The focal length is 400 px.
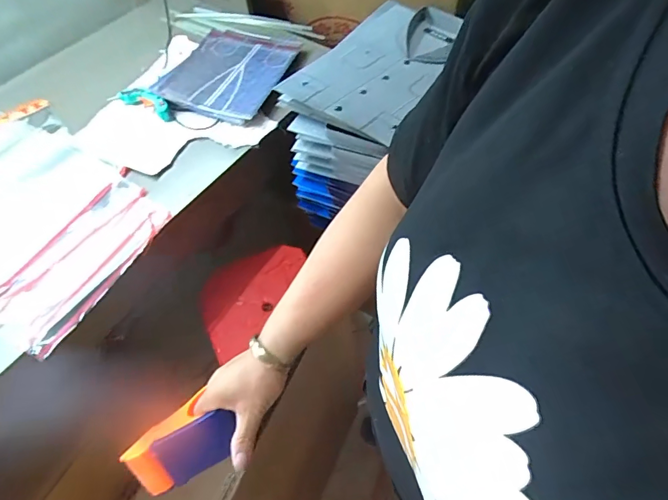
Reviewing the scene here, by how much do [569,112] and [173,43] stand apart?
101.3cm

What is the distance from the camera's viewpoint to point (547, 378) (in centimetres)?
15.3

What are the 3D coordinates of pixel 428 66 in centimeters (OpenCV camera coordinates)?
(18.3, -35.4, 77.2)

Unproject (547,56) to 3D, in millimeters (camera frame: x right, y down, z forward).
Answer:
(94, -85, 176)

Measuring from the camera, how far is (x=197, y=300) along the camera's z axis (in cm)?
90.5

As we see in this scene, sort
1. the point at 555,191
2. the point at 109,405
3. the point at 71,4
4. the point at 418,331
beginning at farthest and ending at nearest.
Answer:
the point at 71,4 → the point at 109,405 → the point at 418,331 → the point at 555,191

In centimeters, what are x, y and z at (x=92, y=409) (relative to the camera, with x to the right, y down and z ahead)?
(-53.3, 35.3, 88.4)

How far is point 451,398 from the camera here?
7.32 inches

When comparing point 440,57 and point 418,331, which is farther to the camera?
point 440,57

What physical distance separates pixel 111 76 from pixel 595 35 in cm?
121.1

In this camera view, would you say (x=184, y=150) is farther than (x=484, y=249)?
Yes

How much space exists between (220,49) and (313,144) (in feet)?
1.434

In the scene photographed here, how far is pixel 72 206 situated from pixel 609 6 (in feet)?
3.017

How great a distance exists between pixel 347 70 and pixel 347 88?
72mm

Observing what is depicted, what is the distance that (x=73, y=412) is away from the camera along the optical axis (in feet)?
2.811

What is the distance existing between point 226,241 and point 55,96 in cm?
68.6

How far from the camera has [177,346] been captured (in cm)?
95.4

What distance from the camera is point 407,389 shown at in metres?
0.209

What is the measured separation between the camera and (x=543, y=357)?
15.6cm

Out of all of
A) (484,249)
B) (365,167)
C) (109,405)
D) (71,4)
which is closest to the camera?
(484,249)

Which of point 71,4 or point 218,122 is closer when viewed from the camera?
point 218,122

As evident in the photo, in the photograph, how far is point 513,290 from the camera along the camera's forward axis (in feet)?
0.561

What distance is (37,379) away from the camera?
0.787m
